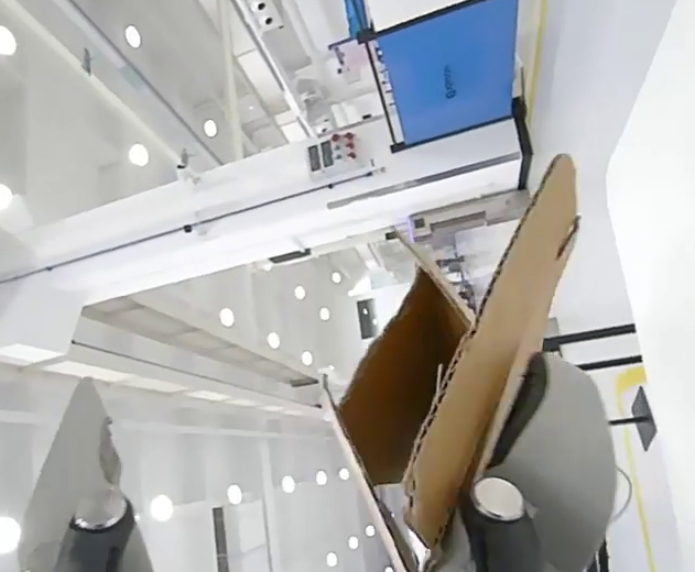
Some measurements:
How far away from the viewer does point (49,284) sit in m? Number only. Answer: 4.37
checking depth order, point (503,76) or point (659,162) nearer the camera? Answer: point (659,162)
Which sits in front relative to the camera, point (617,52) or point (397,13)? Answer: point (617,52)
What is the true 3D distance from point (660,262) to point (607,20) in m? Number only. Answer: 2.41
